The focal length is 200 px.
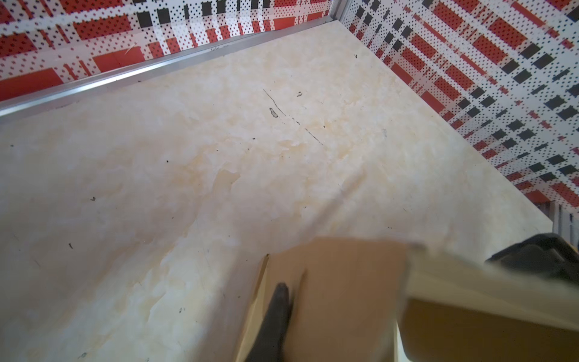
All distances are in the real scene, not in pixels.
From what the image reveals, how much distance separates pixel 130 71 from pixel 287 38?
31.4cm

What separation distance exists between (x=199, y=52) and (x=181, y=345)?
1.374 ft

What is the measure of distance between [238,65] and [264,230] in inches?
11.50

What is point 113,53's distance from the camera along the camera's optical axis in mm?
319

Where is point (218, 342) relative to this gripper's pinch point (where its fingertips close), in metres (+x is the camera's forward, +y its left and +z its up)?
(0.114, 0.077, -0.105)

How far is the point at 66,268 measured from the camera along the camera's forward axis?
0.653 feet

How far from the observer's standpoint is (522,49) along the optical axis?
0.42 metres

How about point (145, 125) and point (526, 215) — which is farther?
point (526, 215)

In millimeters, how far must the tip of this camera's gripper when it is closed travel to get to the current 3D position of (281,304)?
18

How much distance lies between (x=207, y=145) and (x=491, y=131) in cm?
66.8

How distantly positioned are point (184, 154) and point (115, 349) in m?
0.20

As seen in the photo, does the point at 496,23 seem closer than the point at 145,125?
No

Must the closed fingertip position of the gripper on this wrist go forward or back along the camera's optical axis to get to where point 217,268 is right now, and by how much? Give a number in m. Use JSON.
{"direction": "forward", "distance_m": 0.141}

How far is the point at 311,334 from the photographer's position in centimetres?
6.7

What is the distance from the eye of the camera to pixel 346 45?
0.52 metres

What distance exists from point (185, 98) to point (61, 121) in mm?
146

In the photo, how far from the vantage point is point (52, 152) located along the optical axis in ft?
0.78

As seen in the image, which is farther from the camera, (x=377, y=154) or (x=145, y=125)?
(x=377, y=154)

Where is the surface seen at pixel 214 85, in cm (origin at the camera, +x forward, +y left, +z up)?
(34.6, 13.4, 14.7)

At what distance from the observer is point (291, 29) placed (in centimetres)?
50.1

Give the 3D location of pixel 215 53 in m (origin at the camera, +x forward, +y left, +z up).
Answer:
(0.383, 0.146, 0.219)

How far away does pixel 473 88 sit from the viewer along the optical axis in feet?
1.63

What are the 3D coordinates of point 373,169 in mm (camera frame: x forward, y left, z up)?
(370, -144, 15)

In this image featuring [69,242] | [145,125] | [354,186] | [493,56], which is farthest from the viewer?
[493,56]

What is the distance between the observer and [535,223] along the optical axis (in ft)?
1.45

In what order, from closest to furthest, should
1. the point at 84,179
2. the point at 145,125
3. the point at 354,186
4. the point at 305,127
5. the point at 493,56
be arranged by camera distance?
1. the point at 84,179
2. the point at 145,125
3. the point at 354,186
4. the point at 305,127
5. the point at 493,56

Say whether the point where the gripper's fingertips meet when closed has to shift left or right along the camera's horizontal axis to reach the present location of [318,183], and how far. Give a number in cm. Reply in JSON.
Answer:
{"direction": "right", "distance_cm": 4.0}
